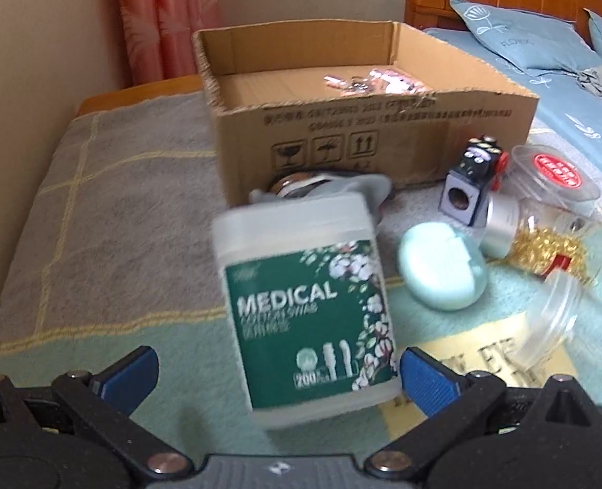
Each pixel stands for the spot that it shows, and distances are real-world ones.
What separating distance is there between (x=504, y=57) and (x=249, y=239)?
120.3 cm

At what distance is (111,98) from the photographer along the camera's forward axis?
1.336 ft

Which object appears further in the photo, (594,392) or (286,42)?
(286,42)

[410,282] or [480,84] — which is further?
[480,84]

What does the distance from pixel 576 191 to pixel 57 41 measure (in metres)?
0.545

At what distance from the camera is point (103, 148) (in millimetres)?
307

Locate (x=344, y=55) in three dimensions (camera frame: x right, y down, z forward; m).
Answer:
(0.056, -0.232, 0.427)

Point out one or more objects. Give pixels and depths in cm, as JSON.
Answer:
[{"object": "swab tub", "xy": [309, 306], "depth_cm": 13.5}, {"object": "box", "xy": [365, 122], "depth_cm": 21.9}]

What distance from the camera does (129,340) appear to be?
18.0cm

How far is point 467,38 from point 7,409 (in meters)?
1.431

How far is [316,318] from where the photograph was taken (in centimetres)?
13.4

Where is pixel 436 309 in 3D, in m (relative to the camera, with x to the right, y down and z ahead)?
(0.075, 0.035, 0.199)

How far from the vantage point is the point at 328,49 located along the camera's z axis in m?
0.415

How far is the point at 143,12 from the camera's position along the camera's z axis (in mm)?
554

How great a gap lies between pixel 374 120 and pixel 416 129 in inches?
1.32

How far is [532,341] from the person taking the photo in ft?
0.488

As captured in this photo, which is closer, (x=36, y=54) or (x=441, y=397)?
(x=441, y=397)

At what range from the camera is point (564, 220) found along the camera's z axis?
0.200 meters
